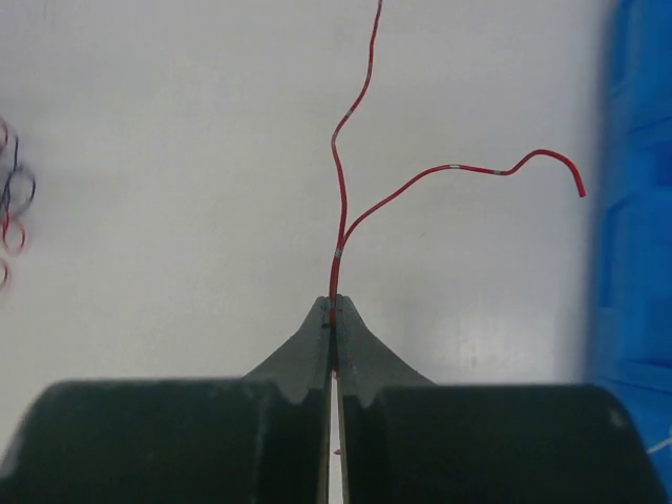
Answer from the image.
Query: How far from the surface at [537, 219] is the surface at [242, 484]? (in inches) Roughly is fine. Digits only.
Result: 13
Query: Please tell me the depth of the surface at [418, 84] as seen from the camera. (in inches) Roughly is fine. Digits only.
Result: 13
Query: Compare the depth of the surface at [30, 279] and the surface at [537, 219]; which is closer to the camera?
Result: surface at [537, 219]
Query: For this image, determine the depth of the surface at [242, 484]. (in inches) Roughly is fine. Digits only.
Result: 1
